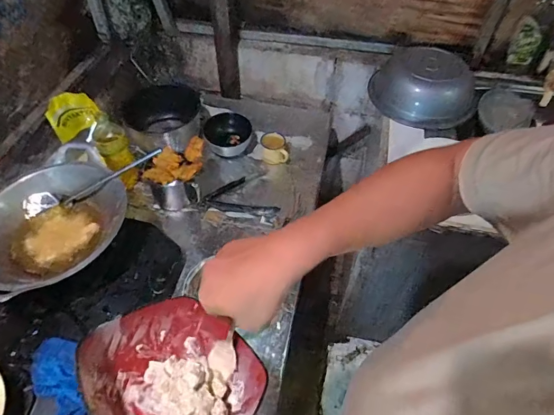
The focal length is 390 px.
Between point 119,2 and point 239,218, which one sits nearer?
point 239,218

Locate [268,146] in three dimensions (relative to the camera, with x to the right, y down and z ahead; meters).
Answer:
(-0.025, -0.183, 1.170)

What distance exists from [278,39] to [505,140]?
115.7 centimetres

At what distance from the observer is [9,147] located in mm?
989

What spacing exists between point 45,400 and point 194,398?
444mm

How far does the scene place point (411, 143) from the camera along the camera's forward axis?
104.3cm

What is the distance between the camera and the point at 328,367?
4.770ft

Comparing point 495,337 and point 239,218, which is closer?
point 495,337

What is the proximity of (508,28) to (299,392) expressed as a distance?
4.545 feet

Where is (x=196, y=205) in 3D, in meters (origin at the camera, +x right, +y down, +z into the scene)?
(-0.227, -0.007, 1.107)

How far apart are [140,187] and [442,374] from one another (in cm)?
100.6

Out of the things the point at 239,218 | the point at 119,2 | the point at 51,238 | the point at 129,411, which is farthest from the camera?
the point at 119,2

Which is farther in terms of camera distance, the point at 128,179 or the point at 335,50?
the point at 335,50

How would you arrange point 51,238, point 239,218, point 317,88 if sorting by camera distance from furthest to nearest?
point 317,88 → point 239,218 → point 51,238

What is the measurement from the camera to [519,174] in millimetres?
337

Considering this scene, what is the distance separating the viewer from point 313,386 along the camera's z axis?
141.2 cm

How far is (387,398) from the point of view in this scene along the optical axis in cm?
35.3

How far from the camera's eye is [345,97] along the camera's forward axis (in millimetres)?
1426

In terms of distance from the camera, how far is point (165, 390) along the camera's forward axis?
0.424 meters

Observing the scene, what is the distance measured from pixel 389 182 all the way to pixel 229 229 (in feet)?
2.304

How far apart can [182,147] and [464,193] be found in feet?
2.798

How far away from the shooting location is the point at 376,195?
411 mm

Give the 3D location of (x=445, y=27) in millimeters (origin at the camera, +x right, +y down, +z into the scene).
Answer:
(537, -573, 1241)
